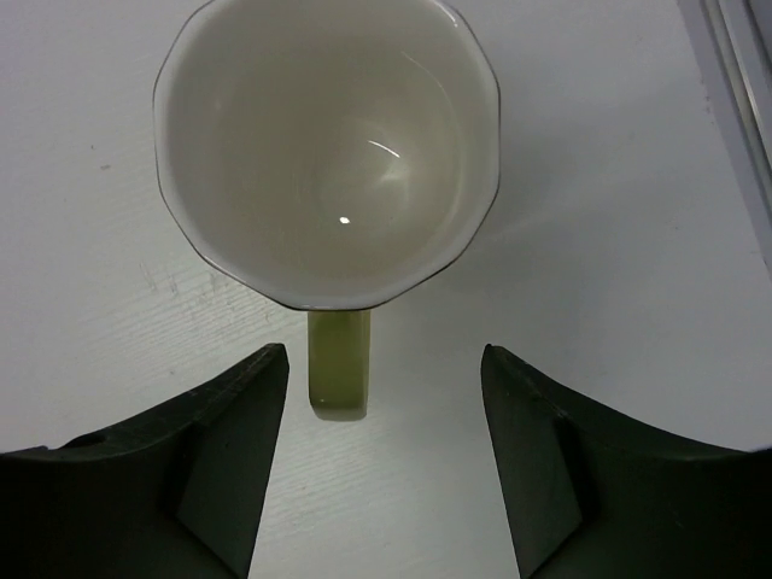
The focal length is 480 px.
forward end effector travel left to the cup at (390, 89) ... 4 centimeters.
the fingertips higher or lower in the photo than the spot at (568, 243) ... Lower.
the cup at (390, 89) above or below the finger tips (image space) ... Above.
